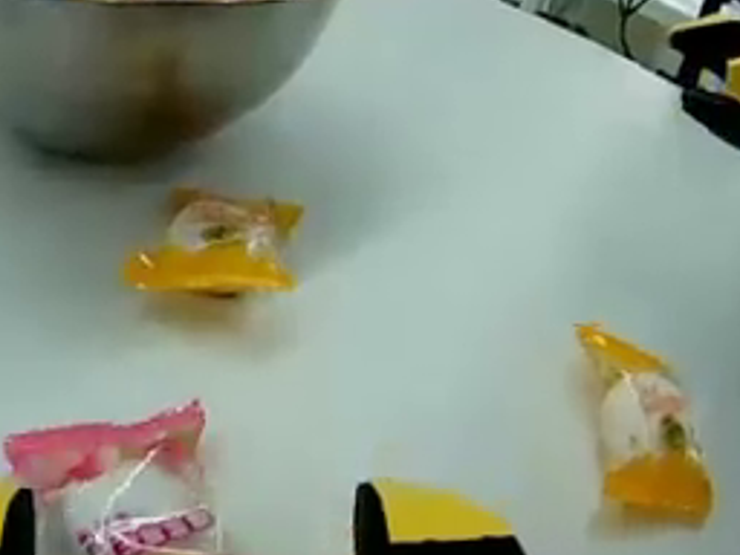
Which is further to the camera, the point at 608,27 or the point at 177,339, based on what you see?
the point at 608,27

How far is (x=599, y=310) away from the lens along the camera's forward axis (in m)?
0.25

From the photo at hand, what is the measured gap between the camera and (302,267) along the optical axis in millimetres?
220

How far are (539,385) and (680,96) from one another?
55.6cm

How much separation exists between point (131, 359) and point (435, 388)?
9.3 centimetres

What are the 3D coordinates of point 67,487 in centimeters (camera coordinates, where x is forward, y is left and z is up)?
(11.5, 6.2, -4.7)

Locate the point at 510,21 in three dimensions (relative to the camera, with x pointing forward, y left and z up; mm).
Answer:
(662, -179, 287)

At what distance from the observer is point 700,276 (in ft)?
0.98

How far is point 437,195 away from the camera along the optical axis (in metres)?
0.29

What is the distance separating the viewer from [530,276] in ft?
0.83

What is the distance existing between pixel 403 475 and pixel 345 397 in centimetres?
3.0

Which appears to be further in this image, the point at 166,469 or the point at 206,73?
the point at 206,73

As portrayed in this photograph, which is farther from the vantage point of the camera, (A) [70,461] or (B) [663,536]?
(B) [663,536]

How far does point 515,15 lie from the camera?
70.1 centimetres

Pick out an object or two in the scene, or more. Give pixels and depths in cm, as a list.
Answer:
- steel bowl (114, 24): 15.1 cm

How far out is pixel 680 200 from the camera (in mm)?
370

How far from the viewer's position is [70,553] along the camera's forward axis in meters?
0.11

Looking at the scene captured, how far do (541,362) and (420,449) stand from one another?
0.215ft
